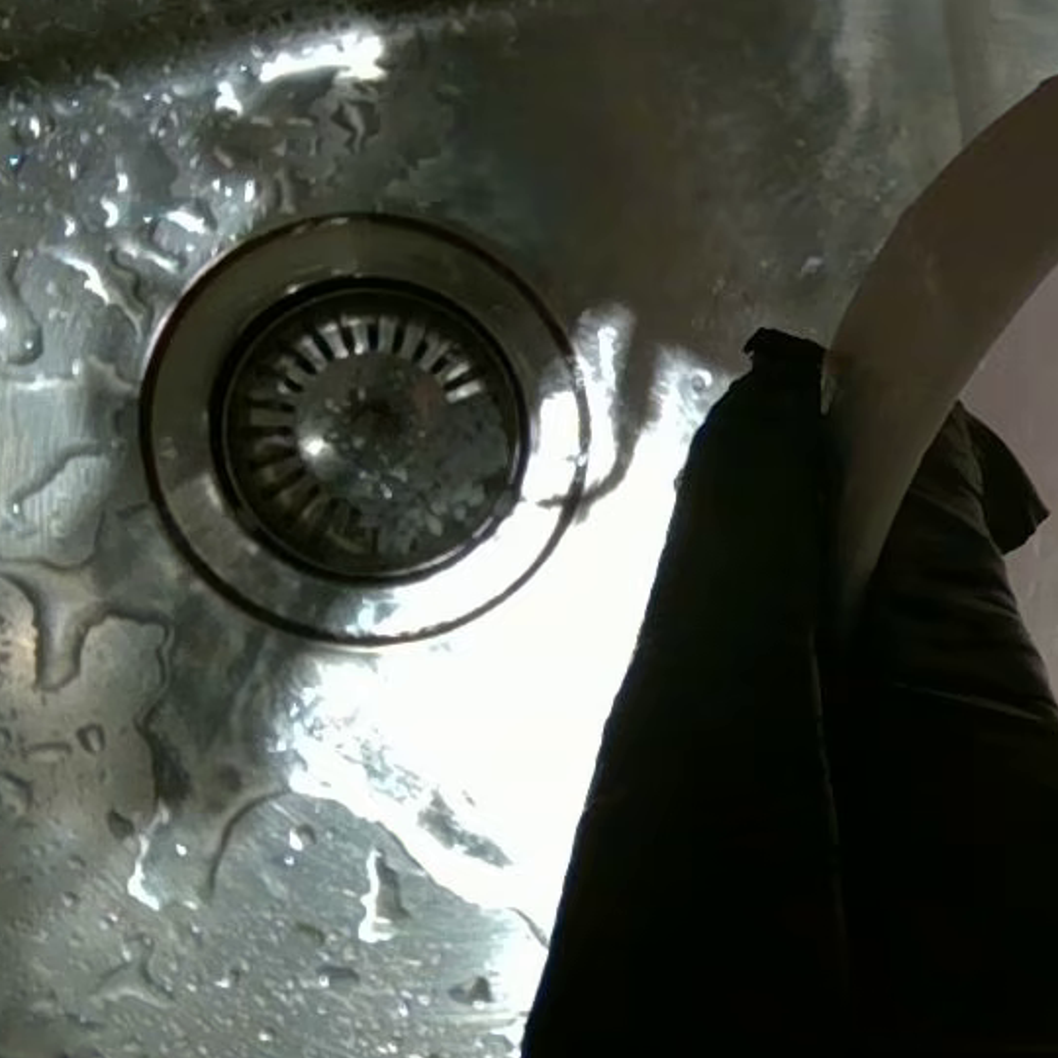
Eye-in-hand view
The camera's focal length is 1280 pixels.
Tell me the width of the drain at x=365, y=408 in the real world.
4.7 in

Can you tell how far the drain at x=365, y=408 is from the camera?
13.8 in

